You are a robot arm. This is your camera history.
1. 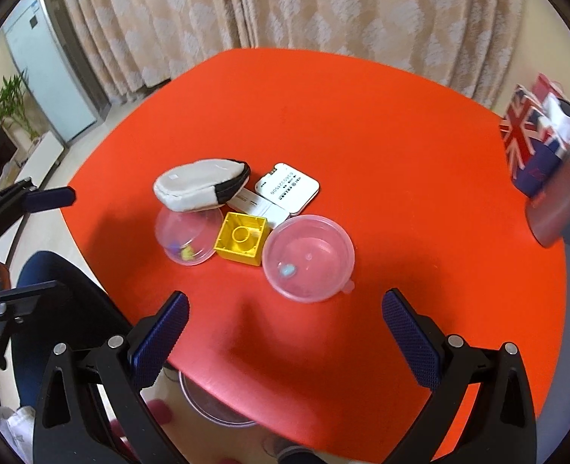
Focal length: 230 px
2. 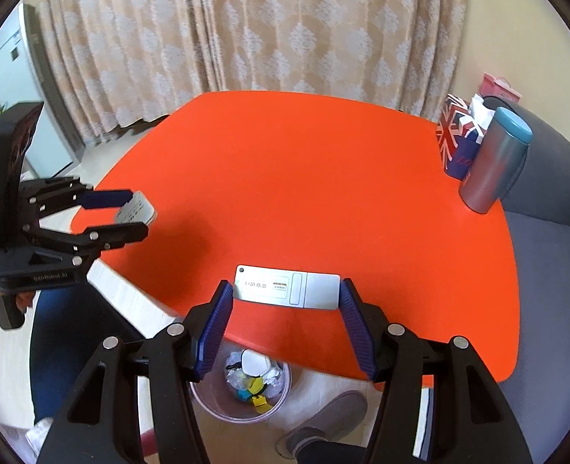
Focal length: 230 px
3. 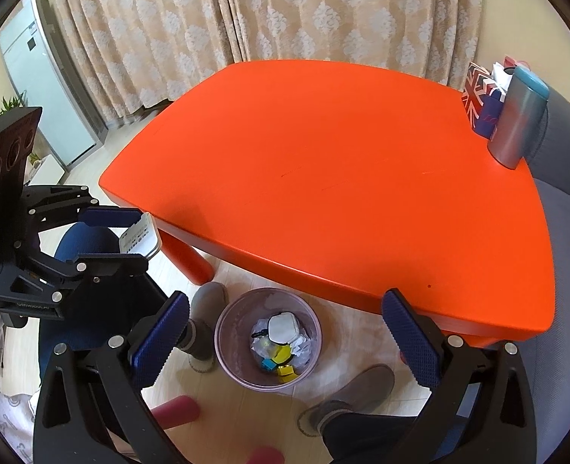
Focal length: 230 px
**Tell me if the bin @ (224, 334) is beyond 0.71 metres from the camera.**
No.

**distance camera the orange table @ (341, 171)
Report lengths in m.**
Roughly 0.248 metres.

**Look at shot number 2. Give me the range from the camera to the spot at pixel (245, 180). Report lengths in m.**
Roughly 0.320 metres.

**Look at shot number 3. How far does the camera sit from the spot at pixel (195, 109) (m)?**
Roughly 0.392 metres.

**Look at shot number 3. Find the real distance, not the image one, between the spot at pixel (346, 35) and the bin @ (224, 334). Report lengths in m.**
Roughly 1.334 metres.

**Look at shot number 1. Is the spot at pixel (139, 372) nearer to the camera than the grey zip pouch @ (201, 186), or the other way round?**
The spot at pixel (139, 372).

